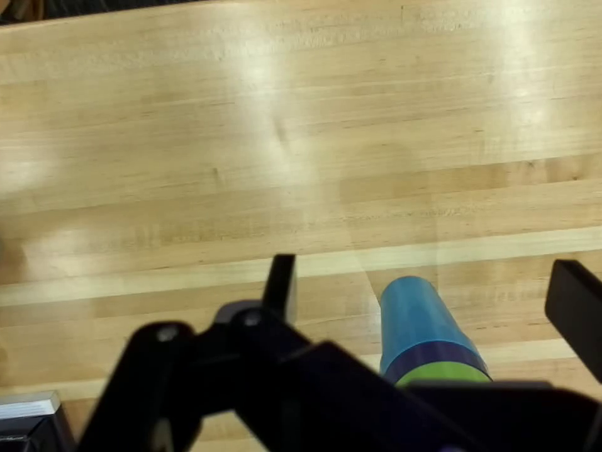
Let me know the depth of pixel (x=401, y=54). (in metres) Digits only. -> 0.433
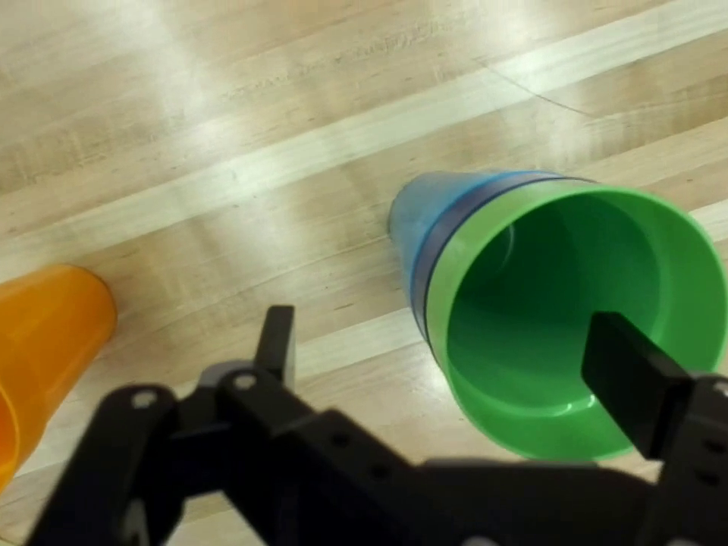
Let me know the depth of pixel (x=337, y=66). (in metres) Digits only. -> 0.340
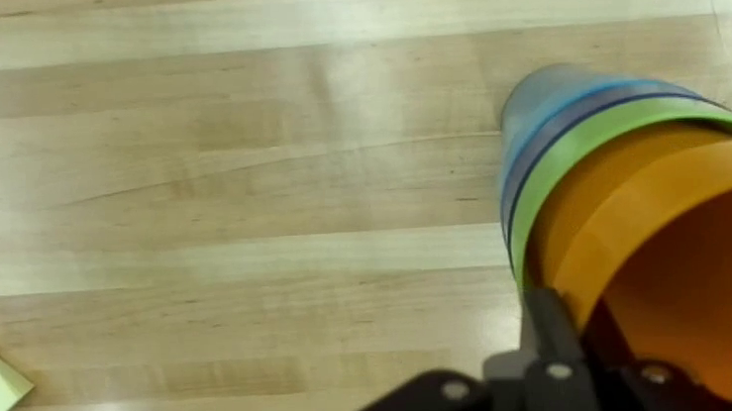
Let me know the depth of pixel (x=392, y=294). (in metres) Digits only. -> 0.434
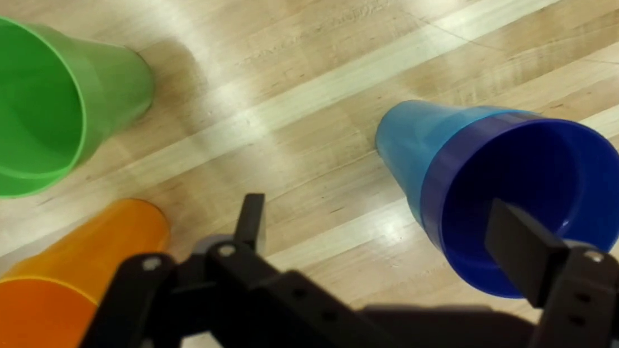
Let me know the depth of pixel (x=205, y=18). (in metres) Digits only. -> 0.323
